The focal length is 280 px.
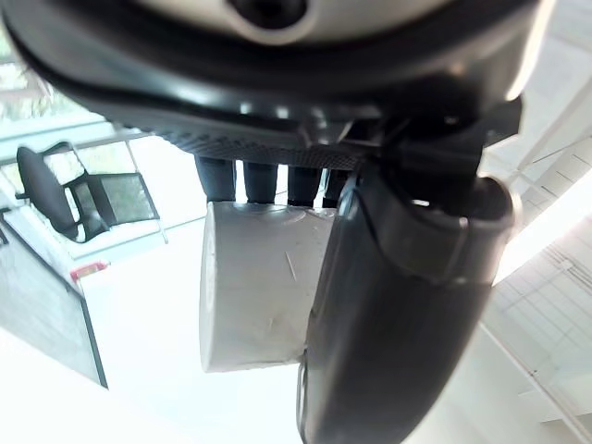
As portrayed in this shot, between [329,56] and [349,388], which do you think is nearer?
[329,56]

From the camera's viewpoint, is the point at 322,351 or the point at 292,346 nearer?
the point at 322,351

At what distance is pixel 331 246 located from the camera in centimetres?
6.7

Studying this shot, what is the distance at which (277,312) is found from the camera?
94 mm

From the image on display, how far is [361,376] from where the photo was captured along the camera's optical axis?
6.2cm

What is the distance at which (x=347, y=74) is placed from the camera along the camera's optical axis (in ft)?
0.137

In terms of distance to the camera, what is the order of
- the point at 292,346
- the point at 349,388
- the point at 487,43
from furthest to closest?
the point at 292,346, the point at 349,388, the point at 487,43

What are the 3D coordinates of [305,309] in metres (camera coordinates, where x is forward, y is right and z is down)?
(0.095, -0.001, 0.026)

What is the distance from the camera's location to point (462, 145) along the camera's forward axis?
51mm

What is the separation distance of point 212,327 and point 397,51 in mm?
87

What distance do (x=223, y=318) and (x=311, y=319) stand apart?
0.030m

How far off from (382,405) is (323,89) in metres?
0.068

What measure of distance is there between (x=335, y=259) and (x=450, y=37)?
0.145ft

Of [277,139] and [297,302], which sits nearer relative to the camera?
[277,139]

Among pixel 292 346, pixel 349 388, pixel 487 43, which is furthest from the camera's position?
pixel 292 346

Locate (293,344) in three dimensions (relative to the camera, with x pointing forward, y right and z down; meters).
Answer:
(0.092, -0.005, 0.037)

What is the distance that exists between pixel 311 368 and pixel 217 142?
64 millimetres

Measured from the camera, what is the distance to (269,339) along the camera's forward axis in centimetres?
9.2

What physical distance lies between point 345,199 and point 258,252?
4.9cm

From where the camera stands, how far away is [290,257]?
4.04 inches

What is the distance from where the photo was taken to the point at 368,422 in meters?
0.069

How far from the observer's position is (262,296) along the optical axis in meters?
0.094

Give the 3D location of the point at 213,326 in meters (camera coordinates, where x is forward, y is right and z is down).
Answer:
(0.090, -0.031, 0.030)
